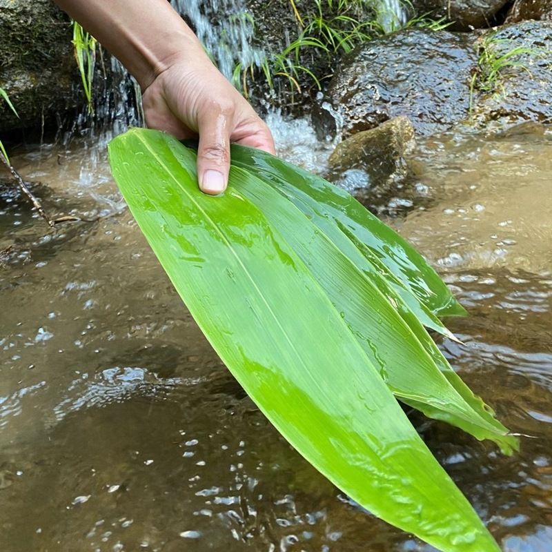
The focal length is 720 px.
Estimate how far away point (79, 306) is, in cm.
86.7
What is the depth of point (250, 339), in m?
0.514
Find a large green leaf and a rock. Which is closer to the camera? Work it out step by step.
Large green leaf: at (371, 314), depth ~ 56.1 cm
Rock: at (401, 83), depth ~ 152.0 cm
Comparison: 56.1 < 152.0
Closer to the camera: large green leaf
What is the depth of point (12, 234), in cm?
107.9
